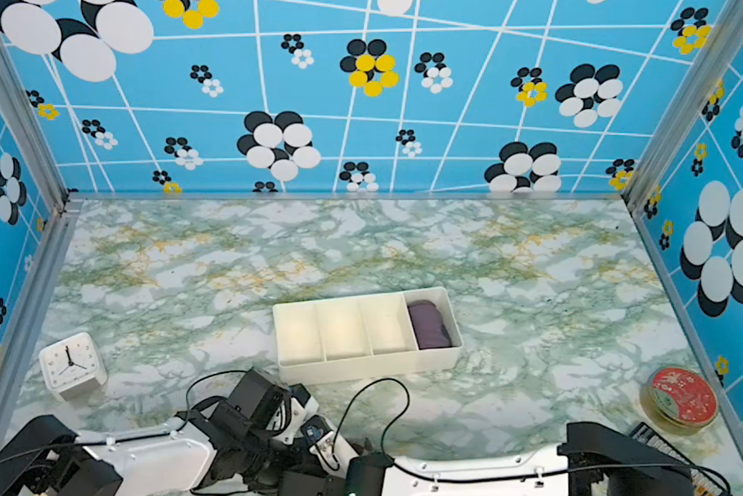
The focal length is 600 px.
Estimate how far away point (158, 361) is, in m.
0.996
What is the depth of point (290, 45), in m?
1.015
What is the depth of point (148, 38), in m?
1.003
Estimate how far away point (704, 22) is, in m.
0.969
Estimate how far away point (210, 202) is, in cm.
122.3
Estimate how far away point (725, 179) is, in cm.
100.3
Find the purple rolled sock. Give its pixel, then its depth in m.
(428, 325), 0.970 m
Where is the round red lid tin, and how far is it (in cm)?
(676, 400), 90.3 cm
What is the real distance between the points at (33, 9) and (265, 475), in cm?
79.2
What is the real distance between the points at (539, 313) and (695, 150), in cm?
41.3
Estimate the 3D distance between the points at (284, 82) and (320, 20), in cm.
13.5
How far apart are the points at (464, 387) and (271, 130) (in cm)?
58.0
